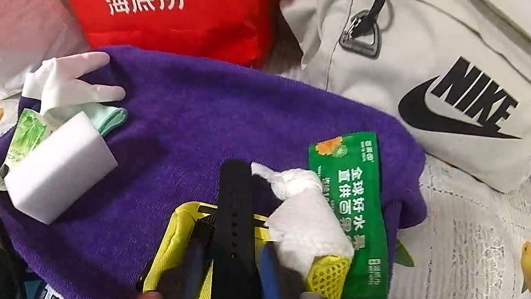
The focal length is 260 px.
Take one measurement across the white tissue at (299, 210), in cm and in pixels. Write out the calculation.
Real size ≈ 3.6 cm
Edges: (266, 225), (326, 200)
Size in pixels = √((326 − 266)² + (225 − 200)²) = 65 px
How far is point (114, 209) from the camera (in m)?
0.178
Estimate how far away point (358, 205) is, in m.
0.148
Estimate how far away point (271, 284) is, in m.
0.092
